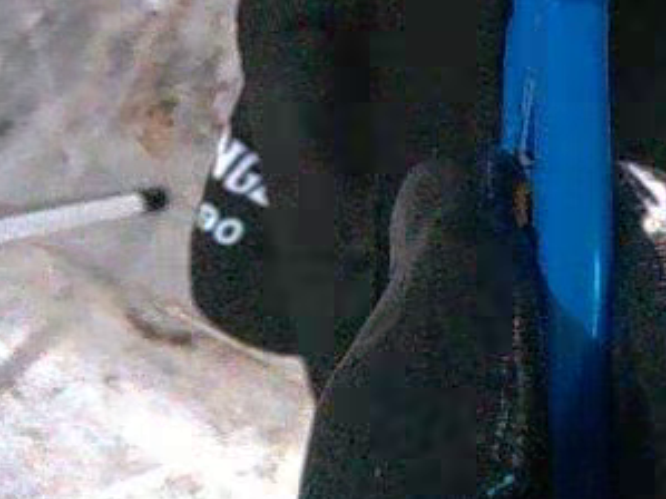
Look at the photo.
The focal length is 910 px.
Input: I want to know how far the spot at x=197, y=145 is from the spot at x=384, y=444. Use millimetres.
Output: 1029
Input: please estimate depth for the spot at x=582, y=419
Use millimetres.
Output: 66
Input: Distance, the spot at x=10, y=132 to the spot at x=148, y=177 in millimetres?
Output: 182
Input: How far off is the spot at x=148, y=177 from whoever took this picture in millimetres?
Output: 1046
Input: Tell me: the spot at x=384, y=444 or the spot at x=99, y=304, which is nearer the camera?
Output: spot at x=384, y=444
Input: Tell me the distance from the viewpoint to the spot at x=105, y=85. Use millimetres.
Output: 1132
